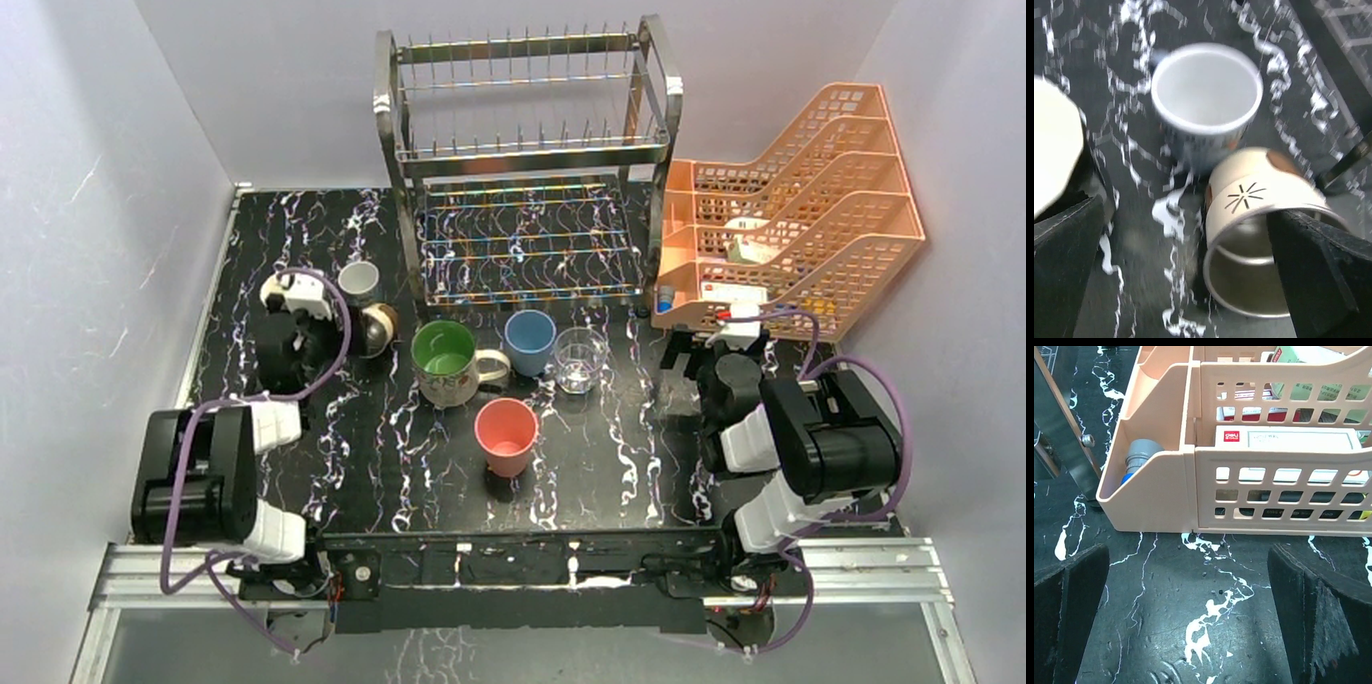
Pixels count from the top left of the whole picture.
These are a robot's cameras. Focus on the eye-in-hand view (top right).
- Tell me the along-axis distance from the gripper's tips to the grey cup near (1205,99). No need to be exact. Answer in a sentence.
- Projected onto the approach axis, the distance from the fingertips to the grey cup near (1205,99) comes to 3 inches.
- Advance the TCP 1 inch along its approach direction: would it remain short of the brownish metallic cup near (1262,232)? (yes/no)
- no
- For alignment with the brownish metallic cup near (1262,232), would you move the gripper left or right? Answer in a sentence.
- In this image, the brownish metallic cup near (1262,232) sits on the gripper's right.
